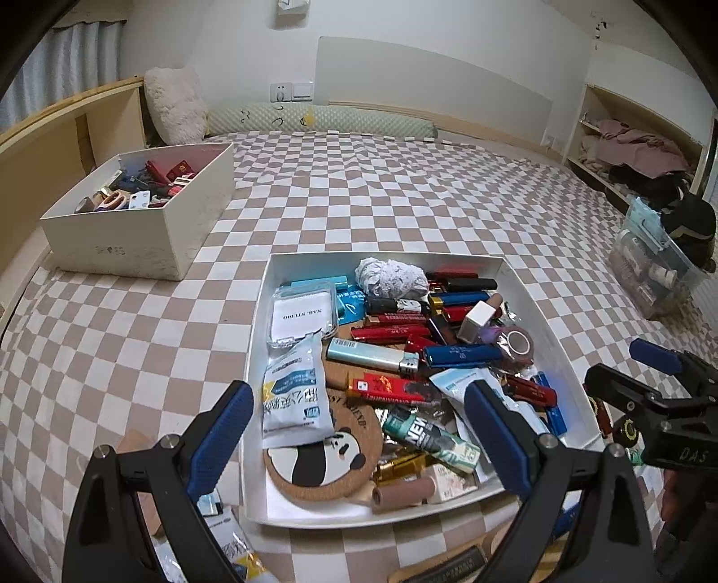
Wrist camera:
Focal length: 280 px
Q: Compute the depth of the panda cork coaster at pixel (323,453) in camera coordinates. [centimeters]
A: The panda cork coaster at pixel (323,453) has a depth from the camera of 18.2 centimeters.
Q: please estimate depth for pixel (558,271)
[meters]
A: The camera is separated from pixel (558,271) by 0.427 meters.
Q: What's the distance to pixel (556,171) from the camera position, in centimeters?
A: Pixel (556,171) is at a depth of 96.0 centimeters.
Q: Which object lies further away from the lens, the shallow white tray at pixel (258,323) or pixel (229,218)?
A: Between the shallow white tray at pixel (258,323) and pixel (229,218), the one lying at greater depth is pixel (229,218).
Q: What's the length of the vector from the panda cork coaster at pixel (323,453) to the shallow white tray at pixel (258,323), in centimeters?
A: A string stretched from the panda cork coaster at pixel (323,453) to the shallow white tray at pixel (258,323) would measure 12.8 centimeters.
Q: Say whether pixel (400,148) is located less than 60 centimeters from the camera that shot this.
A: No
